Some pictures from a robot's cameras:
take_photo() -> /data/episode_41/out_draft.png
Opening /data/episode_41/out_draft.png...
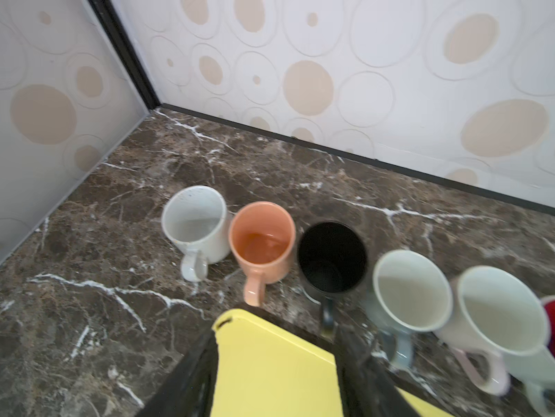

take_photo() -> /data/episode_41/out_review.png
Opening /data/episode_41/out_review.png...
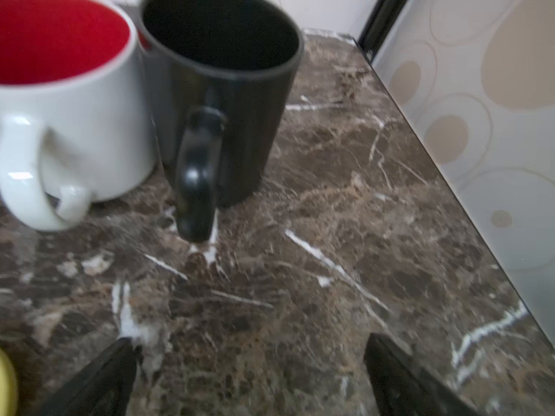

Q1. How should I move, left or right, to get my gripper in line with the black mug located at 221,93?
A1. left

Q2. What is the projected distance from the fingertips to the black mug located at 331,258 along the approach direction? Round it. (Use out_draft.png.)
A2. roughly 0.23 m

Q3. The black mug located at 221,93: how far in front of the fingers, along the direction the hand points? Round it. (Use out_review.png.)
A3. roughly 0.05 m

